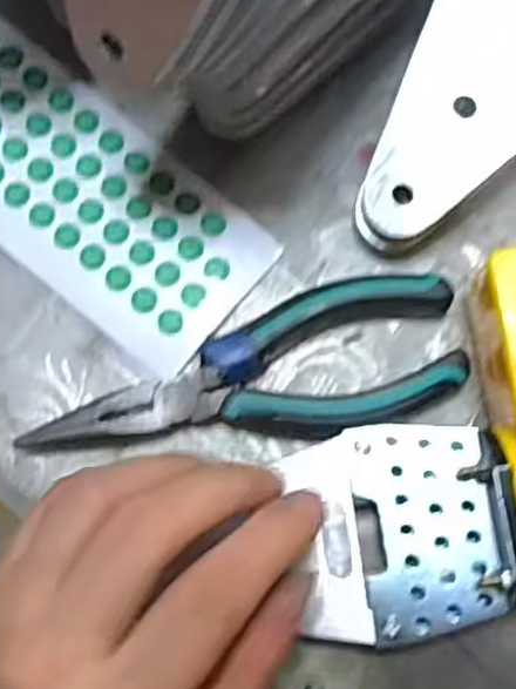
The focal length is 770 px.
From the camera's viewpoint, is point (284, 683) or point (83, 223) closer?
point (284, 683)

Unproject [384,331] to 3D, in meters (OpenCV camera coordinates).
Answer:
(0.048, -0.005, 0.292)

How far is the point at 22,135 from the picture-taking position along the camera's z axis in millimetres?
304

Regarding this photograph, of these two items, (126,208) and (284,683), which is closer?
(284,683)

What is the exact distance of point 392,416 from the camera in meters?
0.273

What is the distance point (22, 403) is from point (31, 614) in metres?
0.113

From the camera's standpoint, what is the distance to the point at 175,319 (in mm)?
287

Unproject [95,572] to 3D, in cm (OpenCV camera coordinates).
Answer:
(-3.9, 5.5, 18.5)

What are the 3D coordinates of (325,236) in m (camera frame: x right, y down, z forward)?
(0.026, -0.042, 0.299)

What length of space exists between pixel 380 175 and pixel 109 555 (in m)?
0.164

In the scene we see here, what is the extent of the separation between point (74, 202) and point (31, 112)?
4.0 centimetres

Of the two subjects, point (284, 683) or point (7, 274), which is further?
point (7, 274)

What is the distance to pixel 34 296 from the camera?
29.3 centimetres

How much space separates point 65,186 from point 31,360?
0.069 meters

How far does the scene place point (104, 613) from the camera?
18.2cm

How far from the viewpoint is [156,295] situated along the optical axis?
0.950 ft

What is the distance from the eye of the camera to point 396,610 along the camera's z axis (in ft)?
0.812

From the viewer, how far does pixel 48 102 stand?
30.6 cm

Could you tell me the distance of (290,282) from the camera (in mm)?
296

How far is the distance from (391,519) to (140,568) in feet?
0.336

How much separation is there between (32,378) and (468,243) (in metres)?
0.174
